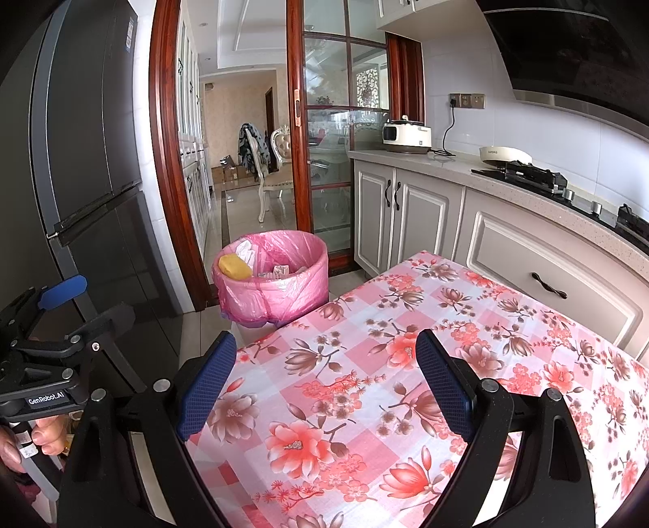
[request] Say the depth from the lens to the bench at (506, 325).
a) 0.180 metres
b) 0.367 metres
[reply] b
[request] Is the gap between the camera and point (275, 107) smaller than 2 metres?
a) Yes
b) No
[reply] b
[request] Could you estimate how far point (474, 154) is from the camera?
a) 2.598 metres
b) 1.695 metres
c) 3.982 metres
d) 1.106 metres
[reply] d
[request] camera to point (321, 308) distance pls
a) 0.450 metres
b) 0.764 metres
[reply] a
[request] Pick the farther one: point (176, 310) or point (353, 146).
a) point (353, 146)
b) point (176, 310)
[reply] a
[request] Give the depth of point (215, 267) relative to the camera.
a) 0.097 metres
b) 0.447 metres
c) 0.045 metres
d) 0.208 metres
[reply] b
